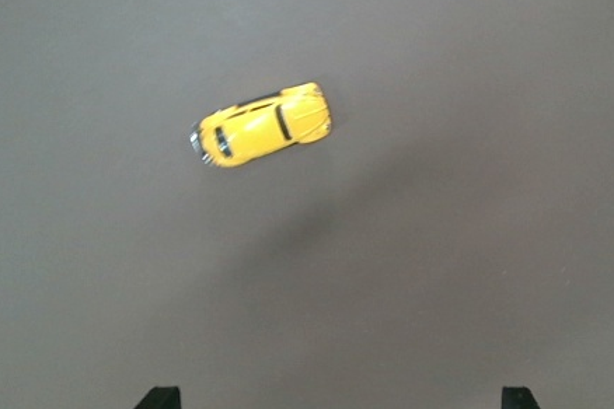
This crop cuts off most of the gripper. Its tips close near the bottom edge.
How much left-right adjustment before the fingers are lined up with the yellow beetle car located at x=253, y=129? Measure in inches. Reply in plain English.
The lateral offset of the yellow beetle car located at x=253, y=129 from the gripper fingertips is 3.5 inches to the left.

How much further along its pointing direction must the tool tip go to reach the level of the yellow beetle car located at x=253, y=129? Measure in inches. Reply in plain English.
Looking down the gripper's axis, the fingertips are behind the yellow beetle car located at x=253, y=129 by 10.8 inches.

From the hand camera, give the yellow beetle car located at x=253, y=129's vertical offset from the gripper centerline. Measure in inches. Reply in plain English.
In the wrist view, the vertical jog that puts the tool tip in line with the yellow beetle car located at x=253, y=129 is 3.5 inches up.

